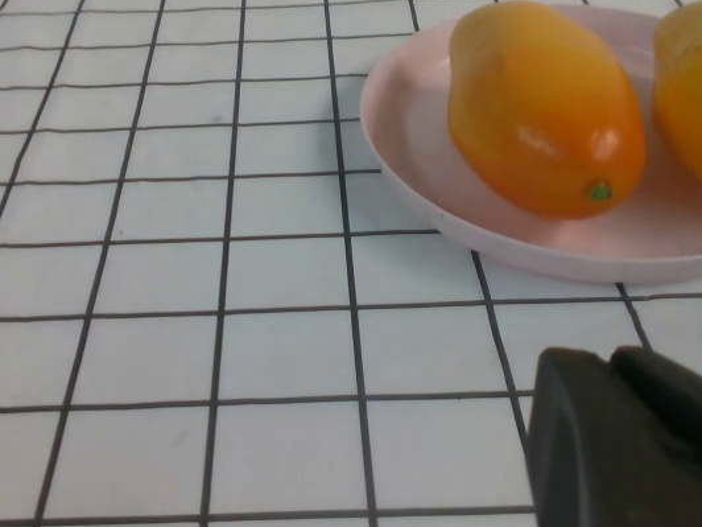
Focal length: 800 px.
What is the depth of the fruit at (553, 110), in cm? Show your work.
Physical size ≈ 7.0 cm
Opposite edges: (447, 110), (639, 110)
Apparent size = 639 − 447 = 192 px
Distance = focal length × physical size ÷ apparent size = 800 × 7.0 ÷ 192 = 29.2 cm
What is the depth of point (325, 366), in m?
0.27
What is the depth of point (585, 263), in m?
0.28
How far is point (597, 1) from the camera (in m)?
0.46
